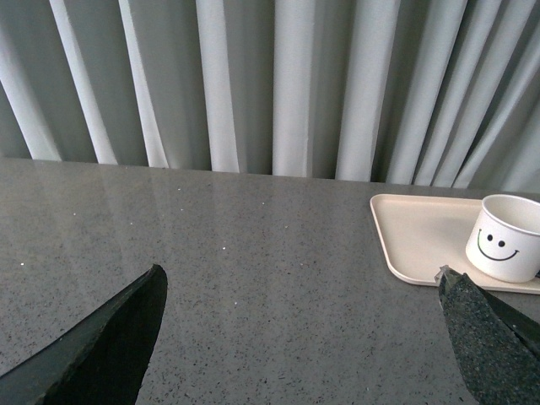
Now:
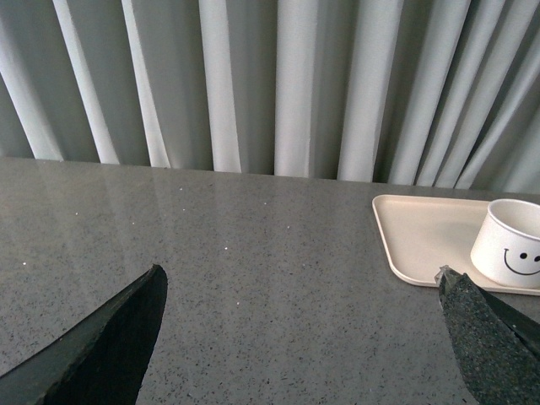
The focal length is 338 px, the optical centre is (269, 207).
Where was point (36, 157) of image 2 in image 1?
[34, 157]
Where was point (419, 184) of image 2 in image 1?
[417, 183]
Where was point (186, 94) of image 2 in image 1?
[184, 94]
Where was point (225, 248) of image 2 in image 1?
[223, 248]
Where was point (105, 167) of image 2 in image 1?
[103, 167]
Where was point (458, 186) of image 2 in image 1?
[456, 185]
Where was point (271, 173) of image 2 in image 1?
[269, 173]
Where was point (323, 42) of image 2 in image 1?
[320, 42]
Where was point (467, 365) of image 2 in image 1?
on the gripper
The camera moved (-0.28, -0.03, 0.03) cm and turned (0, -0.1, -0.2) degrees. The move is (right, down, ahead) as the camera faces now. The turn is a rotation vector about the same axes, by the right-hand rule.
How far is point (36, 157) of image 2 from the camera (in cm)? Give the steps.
In image 1: (34, 157)
Lens distortion: small
With the camera's turn undone = (34, 157) rotated by (0, 0.1, 0.2) degrees = (35, 156)
Parallax in x = 35 − 36 = -1 px, too small to triangulate
Depth ≈ 75.3 cm
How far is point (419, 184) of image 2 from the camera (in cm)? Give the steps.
In image 1: (417, 183)
Lens distortion: small
With the camera's turn undone = (417, 183) rotated by (0, 0.1, 0.2) degrees = (418, 183)
Parallax in x = 418 − 419 = -1 px, too small to triangulate
Depth ≈ 67.7 cm
